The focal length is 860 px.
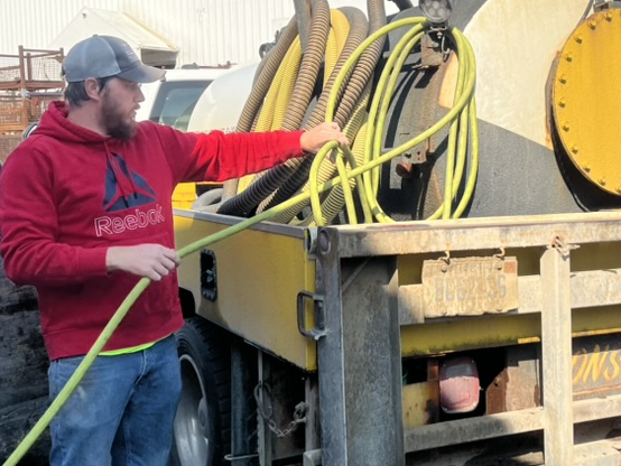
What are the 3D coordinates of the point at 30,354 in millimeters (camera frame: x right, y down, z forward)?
(-970, 421, 3011)

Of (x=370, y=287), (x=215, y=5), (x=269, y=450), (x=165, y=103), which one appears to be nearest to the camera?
(x=370, y=287)

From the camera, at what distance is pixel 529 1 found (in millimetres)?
3388

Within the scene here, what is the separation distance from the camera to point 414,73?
3473mm

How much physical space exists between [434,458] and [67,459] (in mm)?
1131

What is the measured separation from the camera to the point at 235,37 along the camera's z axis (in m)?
22.2

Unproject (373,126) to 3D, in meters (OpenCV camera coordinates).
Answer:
(0.24, -0.40, 3.19)

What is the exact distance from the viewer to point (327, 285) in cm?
248

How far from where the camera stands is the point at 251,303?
120 inches

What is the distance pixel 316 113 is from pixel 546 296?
47.5 inches

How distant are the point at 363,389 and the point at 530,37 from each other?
164cm

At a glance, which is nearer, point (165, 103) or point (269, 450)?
point (269, 450)

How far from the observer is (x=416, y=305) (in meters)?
2.58

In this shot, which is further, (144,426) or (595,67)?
(595,67)

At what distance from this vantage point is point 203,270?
3574 mm

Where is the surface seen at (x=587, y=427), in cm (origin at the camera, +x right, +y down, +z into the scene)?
(96, 67, 298)

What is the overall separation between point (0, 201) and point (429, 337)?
135 centimetres

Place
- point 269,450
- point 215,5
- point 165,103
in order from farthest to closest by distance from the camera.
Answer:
1. point 215,5
2. point 165,103
3. point 269,450

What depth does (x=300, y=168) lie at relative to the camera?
3432 millimetres

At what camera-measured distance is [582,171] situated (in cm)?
328

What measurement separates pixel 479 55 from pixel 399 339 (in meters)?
1.28

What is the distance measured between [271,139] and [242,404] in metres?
1.01

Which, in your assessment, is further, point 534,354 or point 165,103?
point 165,103
